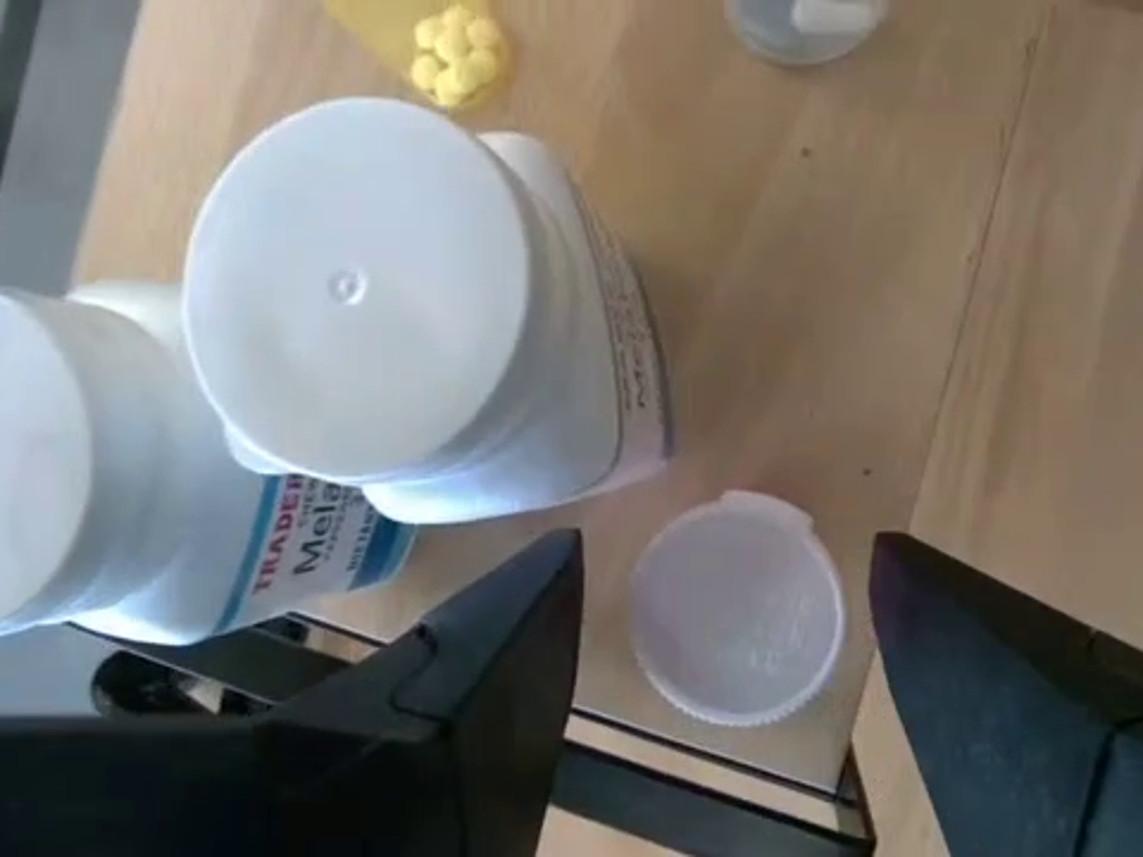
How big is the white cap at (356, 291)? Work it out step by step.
Actual size ≈ 3.8 cm
Endpoints: (317, 473), (397, 101)
Size in the image = sqrt((397 - 317)^2 + (473 - 101)^2) = 381 px
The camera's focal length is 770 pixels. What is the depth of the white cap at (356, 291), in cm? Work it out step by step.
Distance from the camera = focal length * actual size / size in the image = 770 * 3.8 / 381 = 7.7 cm
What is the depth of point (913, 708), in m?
0.09
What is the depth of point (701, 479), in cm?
15.6
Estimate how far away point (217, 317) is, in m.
0.08
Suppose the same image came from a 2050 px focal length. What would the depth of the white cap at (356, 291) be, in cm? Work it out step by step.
Distance from the camera = focal length * actual size / size in the image = 2050 * 3.8 / 381 = 20.4 cm
